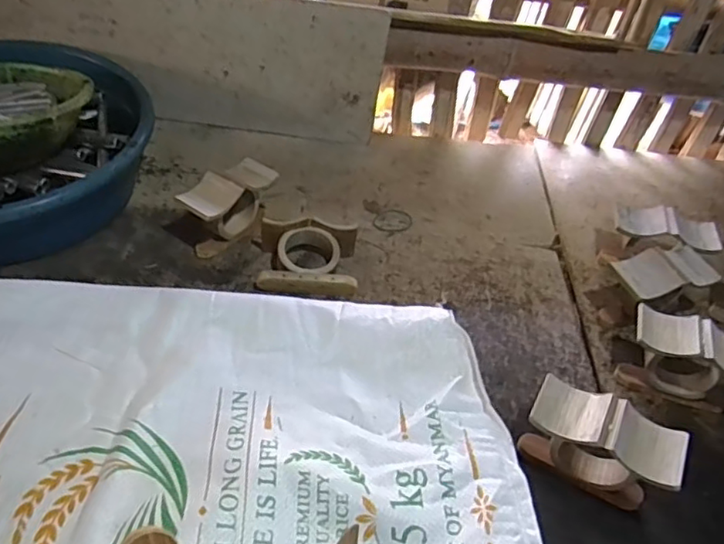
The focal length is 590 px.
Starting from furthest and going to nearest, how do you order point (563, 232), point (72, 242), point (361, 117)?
point (361, 117) > point (563, 232) > point (72, 242)

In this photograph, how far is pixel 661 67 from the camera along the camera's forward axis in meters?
0.796

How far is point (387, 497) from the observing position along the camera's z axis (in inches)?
17.83

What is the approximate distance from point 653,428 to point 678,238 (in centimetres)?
27.5

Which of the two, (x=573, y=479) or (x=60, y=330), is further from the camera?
(x=60, y=330)

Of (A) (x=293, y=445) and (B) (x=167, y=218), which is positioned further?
(B) (x=167, y=218)

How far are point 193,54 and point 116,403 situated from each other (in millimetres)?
488

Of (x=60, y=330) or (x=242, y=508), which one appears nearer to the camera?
(x=242, y=508)

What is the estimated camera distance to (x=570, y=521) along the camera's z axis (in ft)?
1.529

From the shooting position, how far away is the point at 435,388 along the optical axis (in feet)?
1.756

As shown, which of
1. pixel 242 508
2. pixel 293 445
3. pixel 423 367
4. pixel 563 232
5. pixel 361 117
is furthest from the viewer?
pixel 361 117

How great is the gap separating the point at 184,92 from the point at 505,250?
49.3cm

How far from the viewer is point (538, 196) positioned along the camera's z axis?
81.1 centimetres

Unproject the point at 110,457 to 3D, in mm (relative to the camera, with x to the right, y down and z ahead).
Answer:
(-200, 147, 467)

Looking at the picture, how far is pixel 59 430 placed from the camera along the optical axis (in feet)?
1.578

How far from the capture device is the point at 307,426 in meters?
0.505

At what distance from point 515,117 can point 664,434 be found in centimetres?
58.9

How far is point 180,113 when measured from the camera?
0.849 meters

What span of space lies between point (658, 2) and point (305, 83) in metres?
0.476

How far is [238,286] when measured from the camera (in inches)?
24.86

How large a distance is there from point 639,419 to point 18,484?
47.9 cm

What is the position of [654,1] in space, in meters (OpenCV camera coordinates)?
(0.377, -0.349, 0.760)

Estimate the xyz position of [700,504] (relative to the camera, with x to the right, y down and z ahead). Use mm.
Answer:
(285, 196, 494)
